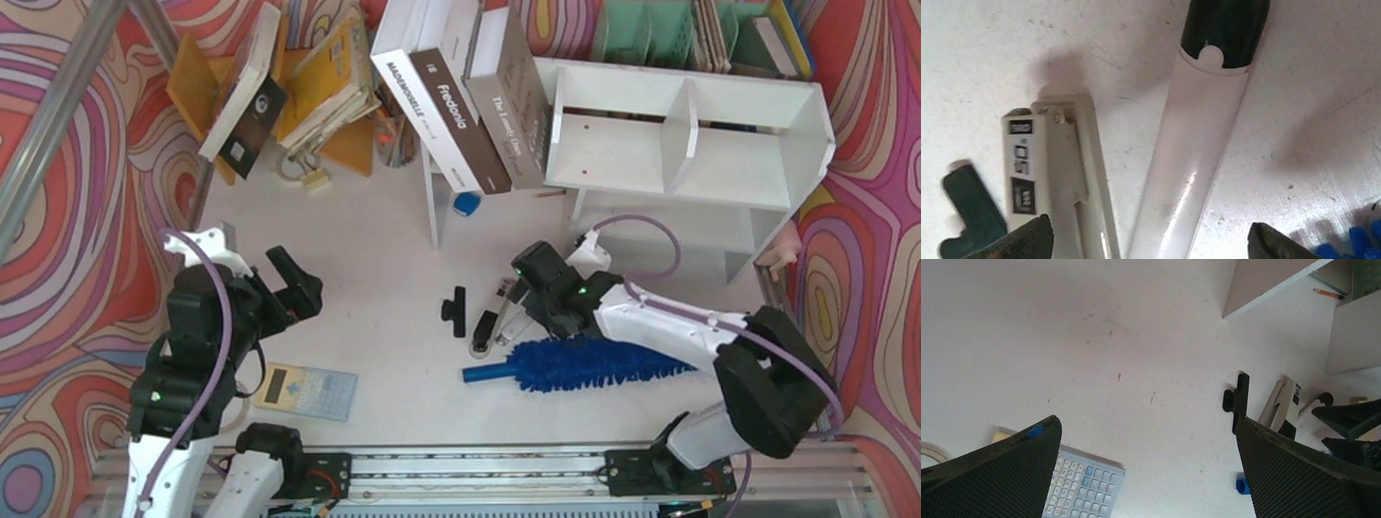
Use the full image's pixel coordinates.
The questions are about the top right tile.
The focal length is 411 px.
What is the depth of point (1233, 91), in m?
0.151
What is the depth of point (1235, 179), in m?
0.178
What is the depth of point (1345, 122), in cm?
15.3
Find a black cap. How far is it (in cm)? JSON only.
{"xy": [1227, 11], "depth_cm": 13.9}
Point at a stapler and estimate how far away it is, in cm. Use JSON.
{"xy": [1068, 229], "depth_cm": 18.2}
